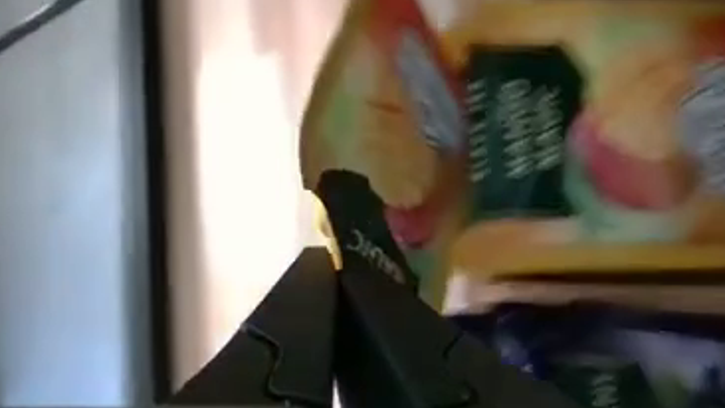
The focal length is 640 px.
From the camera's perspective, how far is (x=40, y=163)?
2174 millimetres

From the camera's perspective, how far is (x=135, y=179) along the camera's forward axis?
1.098ft

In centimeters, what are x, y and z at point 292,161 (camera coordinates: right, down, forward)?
(-3.2, -1.9, 28.5)

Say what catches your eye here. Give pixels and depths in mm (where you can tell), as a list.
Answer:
- dark sachet [597, 375]: 142 mm
- yellow-orange sachet [389, 129]
- green label [521, 131]: 158 mm

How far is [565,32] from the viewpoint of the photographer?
160 mm

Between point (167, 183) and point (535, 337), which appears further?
point (167, 183)

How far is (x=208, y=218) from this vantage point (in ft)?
1.046

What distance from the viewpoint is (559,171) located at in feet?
0.508

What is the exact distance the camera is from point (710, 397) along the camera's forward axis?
0.459ft

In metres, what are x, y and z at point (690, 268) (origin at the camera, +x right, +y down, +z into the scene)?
(0.069, 0.013, 0.147)

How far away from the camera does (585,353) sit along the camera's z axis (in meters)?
0.144

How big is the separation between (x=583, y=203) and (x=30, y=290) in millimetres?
2381

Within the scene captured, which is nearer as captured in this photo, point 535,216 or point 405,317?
point 405,317

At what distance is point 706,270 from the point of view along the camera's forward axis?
0.146 metres

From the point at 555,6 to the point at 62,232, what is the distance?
2.177m

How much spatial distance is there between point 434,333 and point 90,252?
207.1 cm

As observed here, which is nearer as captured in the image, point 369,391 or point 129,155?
point 369,391

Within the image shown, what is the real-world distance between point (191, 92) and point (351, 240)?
0.824 feet
